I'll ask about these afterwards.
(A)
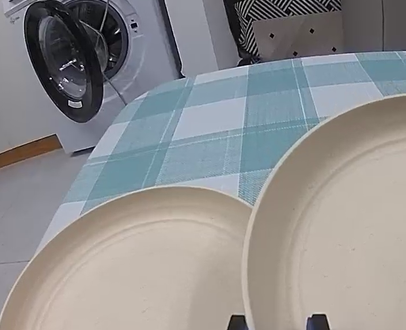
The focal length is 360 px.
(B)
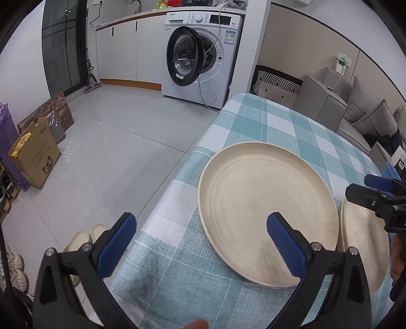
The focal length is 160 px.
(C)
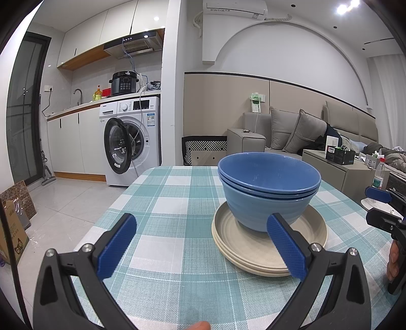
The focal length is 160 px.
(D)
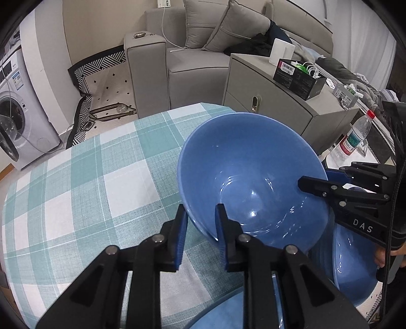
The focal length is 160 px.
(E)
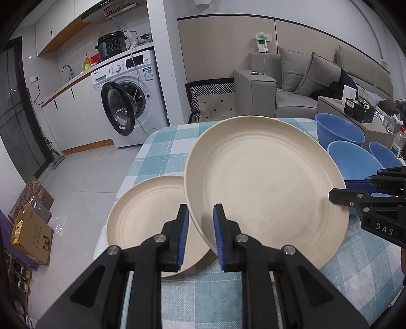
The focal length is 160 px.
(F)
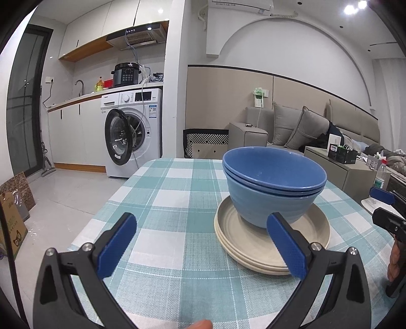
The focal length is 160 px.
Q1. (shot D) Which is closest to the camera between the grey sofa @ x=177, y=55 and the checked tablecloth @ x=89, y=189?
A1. The checked tablecloth.

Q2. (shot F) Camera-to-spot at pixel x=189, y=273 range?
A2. About 167 millimeters.

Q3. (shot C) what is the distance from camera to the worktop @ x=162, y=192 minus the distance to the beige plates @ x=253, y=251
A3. About 211 millimeters.

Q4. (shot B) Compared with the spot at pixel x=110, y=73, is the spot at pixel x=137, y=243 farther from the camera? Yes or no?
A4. No.

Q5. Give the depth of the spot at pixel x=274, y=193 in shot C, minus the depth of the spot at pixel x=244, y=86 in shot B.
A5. -910 millimeters.

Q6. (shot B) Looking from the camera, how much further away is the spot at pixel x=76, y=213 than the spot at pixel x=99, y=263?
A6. About 500 millimeters.

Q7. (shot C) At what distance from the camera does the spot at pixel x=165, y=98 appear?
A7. About 1208 millimeters.

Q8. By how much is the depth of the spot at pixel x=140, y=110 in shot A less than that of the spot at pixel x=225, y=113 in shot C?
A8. 1260 millimeters.

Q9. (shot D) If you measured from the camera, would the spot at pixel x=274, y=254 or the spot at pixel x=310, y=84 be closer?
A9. The spot at pixel x=274, y=254.

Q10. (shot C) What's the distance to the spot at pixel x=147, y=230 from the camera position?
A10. About 259 millimeters.

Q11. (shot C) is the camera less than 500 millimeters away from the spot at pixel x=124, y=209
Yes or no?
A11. Yes.

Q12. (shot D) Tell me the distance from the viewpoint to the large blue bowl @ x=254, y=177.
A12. About 204 millimeters.

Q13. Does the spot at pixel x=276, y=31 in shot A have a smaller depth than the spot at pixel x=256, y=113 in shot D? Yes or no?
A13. No.

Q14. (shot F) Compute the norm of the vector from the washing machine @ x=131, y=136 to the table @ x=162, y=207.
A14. About 906 millimeters.

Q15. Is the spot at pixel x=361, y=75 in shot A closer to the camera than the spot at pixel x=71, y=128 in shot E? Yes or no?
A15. Yes.

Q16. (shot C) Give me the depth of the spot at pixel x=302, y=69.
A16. About 1498 millimeters.

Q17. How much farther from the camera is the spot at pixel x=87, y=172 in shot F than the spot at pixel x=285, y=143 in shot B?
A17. 1221 millimeters.

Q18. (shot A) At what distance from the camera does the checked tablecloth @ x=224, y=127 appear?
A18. About 366 millimeters.

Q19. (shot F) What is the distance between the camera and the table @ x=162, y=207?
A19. About 307 millimeters.

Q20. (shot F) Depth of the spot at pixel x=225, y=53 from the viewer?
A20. About 1498 millimeters.

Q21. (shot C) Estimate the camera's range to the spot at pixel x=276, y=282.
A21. About 148 millimeters.

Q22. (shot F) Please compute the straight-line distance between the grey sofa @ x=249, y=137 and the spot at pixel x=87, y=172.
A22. About 1789 millimeters.

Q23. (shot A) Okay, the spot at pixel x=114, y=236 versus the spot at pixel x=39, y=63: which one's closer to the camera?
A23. The spot at pixel x=114, y=236.

